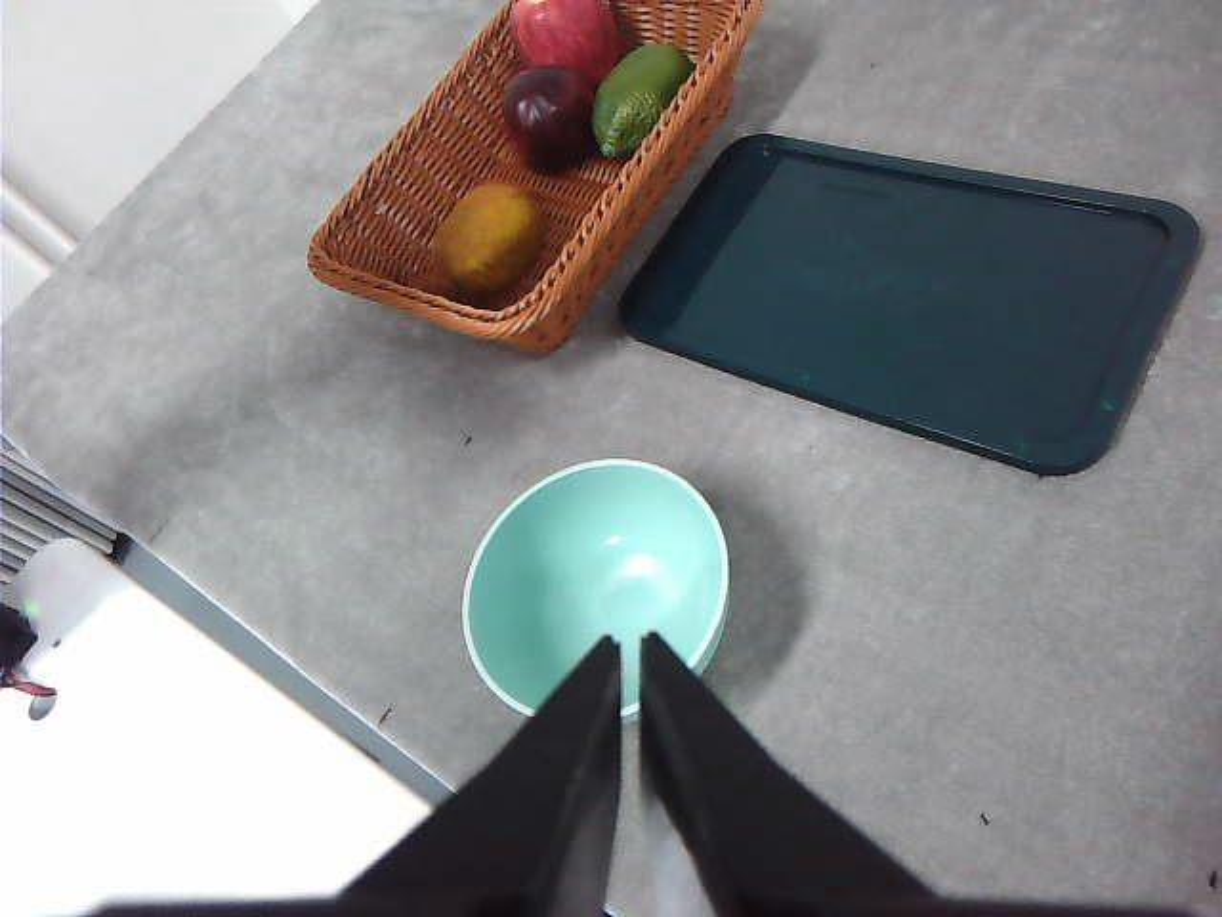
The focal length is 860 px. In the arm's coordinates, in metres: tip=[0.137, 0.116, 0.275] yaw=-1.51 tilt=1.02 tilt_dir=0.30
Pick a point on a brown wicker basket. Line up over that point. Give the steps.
Brown wicker basket: at (596, 247)
Spot straight below the gripper: (864, 905)
Gap right in the picture ~ -0.089 m
Gap up in the picture ~ 0.314 m
Picture right, in the arm's axes = (cos(yaw), sin(yaw)) = (cos(-1.51), sin(-1.51)) = (0.061, -0.998)
Picture up, in the arm's axes = (-sin(yaw), cos(yaw)) = (0.998, 0.061)
Move = gap right * picture right + gap up * picture up = -0.089 * (0.061, -0.998) + 0.314 * (0.998, 0.061) = (0.308, 0.108) m
Target = tip + move = (0.137, 0.116) + (0.308, 0.108) = (0.445, 0.224) m
Distance to move = sqrt(0.308**2 + 0.108**2) = 0.326 m
Lined up before moving (within 0.02 m)? 0.326 >= 0.02, so no
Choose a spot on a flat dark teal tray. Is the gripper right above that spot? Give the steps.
Flat dark teal tray: at (917, 295)
Spot straight below the gripper: (864, 905)
Gap right in the picture ~ 0.069 m
Gap up in the picture ~ 0.278 m
Picture right, in the arm's axes = (cos(yaw), sin(yaw)) = (cos(-1.51), sin(-1.51)) = (0.061, -0.998)
Picture up, in the arm's axes = (-sin(yaw), cos(yaw)) = (0.998, 0.061)
Move = gap right * picture right + gap up * picture up = 0.069 * (0.061, -0.998) + 0.278 * (0.998, 0.061) = (0.282, -0.052) m
Target = tip + move = (0.137, 0.116) + (0.282, -0.052) = (0.419, 0.064) m
Distance to move = sqrt(0.282**2 + (-0.052)**2) = 0.287 m
Lined up (within 0.02 m)? 0.287 >= 0.02, so no
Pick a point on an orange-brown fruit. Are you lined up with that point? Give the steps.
Orange-brown fruit: at (491, 234)
Spot straight below the gripper: (864, 905)
Gap right in the picture ~ -0.153 m
Gap up in the picture ~ 0.342 m
Picture right, in the arm's axes = (cos(yaw), sin(yaw)) = (cos(-1.51), sin(-1.51)) = (0.061, -0.998)
Picture up, in the arm's axes = (-sin(yaw), cos(yaw)) = (0.998, 0.061)
Move = gap right * picture right + gap up * picture up = -0.153 * (0.061, -0.998) + 0.342 * (0.998, 0.061) = (0.332, 0.174) m
Target = tip + move = (0.137, 0.116) + (0.332, 0.174) = (0.469, 0.290) m
Distance to move = sqrt(0.332**2 + 0.174**2) = 0.375 m
Lined up (within 0.02 m)? 0.375 >= 0.02, so no
